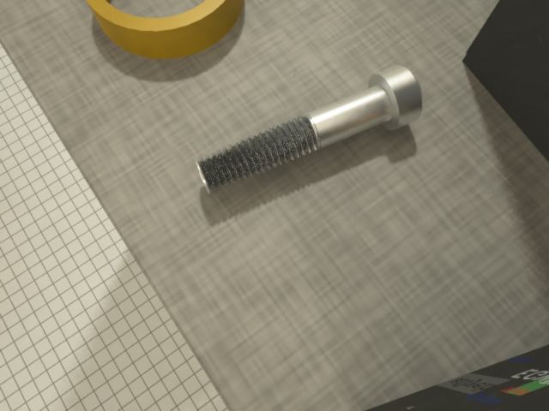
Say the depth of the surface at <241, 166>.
20.8cm.

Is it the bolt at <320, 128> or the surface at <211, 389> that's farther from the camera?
The surface at <211, 389>.

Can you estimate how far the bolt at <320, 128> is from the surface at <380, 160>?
4.3cm.

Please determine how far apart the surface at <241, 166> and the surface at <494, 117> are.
14.6cm.

